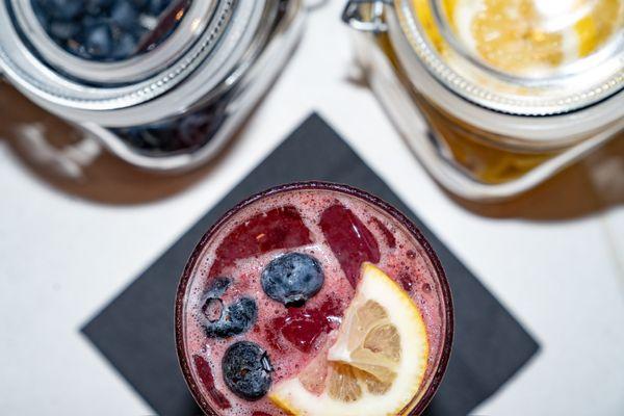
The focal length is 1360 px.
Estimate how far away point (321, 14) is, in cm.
44.0
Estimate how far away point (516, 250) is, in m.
0.436
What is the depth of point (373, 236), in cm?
38.5
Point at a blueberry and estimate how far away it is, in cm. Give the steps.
Pixel: (292, 279)
Endpoints: (262, 285), (322, 273)
Size in pixels = sqrt((322 - 262)^2 + (285 - 273)^2) = 61 px
Actual size: about 1.7 cm
Depth = focal length * actual size / size in pixels = 1360 * 1.7 / 61 = 37.9 cm
